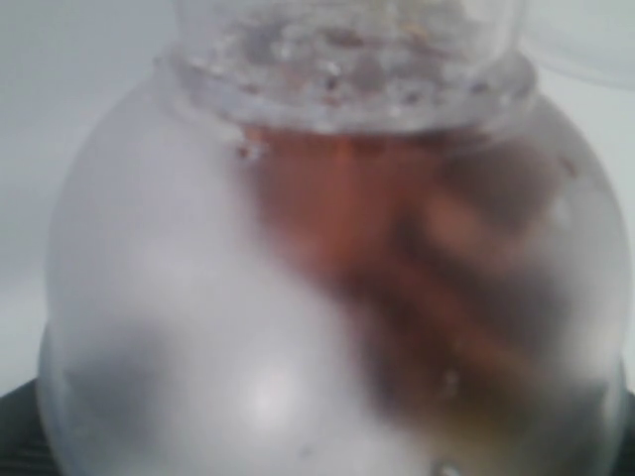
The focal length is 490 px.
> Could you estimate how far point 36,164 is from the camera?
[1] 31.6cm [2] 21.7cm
[1]
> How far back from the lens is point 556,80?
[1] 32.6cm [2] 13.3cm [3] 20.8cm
[1]
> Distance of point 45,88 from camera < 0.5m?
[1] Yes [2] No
[1]
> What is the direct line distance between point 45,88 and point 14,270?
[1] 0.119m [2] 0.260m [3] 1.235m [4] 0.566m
[1]
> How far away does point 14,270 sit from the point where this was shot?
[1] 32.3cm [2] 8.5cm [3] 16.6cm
[1]
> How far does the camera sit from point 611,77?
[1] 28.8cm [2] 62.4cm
[1]
